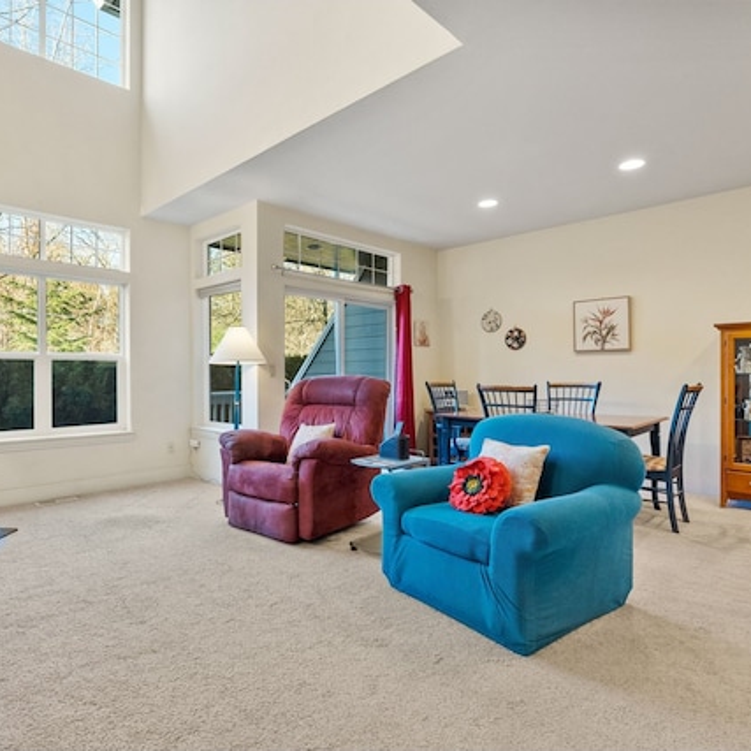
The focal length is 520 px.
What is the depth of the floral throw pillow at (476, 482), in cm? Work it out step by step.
Edges: (448, 486), (512, 486)
True size ~ 29.0 cm
Size in pixels = 512 - 448 = 64 px
Depth = focal length * true size / size in pixels = 520 * 29.0 / 64 = 235.6 cm
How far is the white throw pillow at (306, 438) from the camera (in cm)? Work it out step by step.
Edges: (288, 452), (335, 424)
True size ~ 38.6 cm
Size in pixels = sqrt((335 - 288)**2 + (452 - 424)**2) = 55 px
Depth = focal length * true size / size in pixels = 520 * 38.6 / 55 = 364.9 cm
